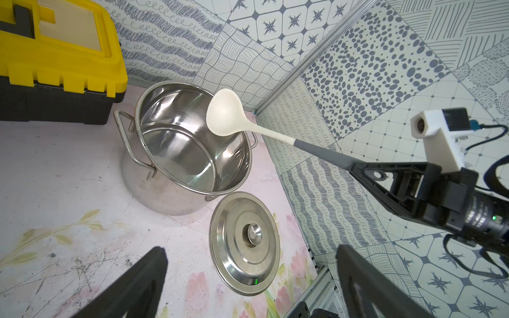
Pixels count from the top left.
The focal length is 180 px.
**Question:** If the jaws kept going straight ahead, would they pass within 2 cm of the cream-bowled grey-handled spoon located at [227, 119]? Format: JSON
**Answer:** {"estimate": false}

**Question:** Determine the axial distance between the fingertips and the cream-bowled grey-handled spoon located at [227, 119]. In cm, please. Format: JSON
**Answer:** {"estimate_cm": 23.1}

